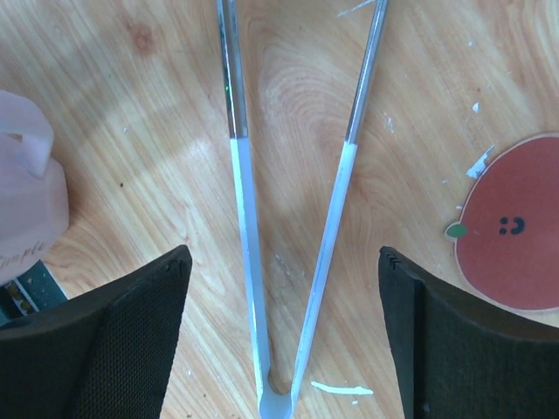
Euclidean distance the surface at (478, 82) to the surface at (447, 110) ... 18 mm
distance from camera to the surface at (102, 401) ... 85 mm
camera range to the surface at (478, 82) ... 167 mm
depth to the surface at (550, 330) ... 73 mm
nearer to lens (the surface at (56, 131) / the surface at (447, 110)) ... The surface at (447, 110)
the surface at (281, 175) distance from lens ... 188 mm
